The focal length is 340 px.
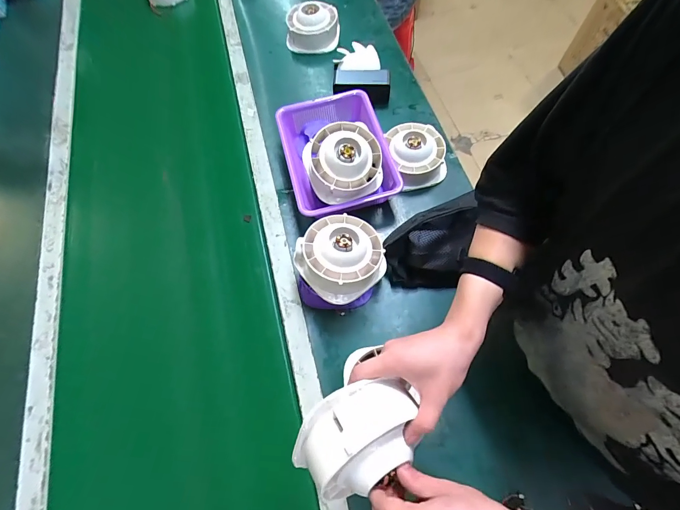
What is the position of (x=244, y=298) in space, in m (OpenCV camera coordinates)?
(-0.205, 0.094, 0.731)

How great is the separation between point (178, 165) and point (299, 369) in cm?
53.2

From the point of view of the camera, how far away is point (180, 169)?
768 mm

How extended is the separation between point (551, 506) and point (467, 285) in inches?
14.43

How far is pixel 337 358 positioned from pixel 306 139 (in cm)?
45.9

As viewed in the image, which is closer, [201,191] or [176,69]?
[201,191]

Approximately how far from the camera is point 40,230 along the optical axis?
69.5 cm

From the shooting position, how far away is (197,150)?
2.609 ft

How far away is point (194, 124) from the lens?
800mm

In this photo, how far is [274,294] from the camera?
633 mm

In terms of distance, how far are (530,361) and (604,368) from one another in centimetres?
18.3

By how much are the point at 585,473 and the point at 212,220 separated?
0.757 metres

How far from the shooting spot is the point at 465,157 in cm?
158.4

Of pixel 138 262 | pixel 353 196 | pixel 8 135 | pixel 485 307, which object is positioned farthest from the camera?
pixel 8 135

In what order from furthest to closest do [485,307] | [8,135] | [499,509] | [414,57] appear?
[414,57] > [8,135] > [485,307] > [499,509]

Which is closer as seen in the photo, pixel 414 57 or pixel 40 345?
pixel 40 345

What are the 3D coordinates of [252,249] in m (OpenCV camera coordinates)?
(-0.178, -0.012, 0.688)

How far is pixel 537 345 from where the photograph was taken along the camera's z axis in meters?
0.425

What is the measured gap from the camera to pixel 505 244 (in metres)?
0.369

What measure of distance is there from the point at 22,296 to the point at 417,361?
2.475ft

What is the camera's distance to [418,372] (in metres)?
0.329

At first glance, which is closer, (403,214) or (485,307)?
(485,307)

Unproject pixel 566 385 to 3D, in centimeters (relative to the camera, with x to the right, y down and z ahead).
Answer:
(25.1, 14.4, 37.6)
